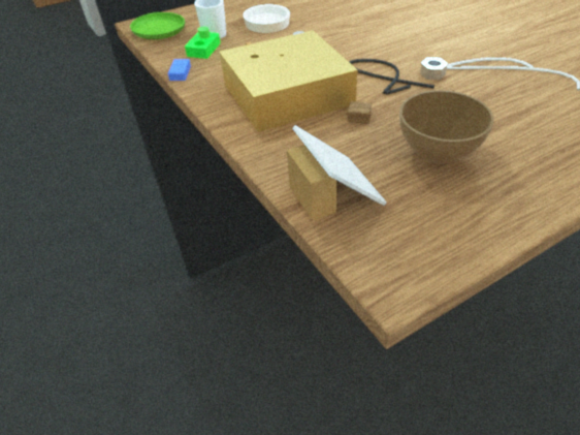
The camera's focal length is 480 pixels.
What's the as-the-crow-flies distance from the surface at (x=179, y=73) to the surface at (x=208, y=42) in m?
~0.109 meters
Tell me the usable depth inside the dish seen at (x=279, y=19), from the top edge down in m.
~0.015 meters
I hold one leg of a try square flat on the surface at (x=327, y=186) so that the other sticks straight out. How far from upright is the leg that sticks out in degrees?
~90 deg
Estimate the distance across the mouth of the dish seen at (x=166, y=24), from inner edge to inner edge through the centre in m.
~0.101 meters
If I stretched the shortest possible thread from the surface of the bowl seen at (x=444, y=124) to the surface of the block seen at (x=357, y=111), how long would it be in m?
~0.069 meters
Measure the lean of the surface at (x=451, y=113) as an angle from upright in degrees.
~26 deg
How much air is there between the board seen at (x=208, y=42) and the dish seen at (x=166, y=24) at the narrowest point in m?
~0.050 meters
